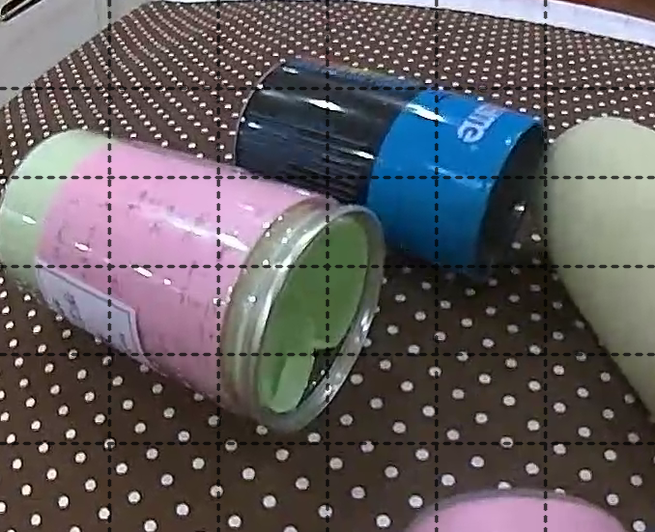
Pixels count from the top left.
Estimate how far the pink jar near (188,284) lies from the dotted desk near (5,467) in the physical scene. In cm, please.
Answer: 10.4
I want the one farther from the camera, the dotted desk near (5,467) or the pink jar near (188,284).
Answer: dotted desk
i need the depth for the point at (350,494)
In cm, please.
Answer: 16.6
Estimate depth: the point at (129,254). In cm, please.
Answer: 16.4
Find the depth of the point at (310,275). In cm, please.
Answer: 16.8
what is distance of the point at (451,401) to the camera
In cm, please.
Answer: 18.8
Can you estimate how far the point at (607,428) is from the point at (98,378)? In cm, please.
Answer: 18.2
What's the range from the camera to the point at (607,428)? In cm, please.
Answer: 17.4
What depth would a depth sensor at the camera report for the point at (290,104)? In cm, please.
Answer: 22.2
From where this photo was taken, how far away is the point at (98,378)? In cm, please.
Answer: 20.7
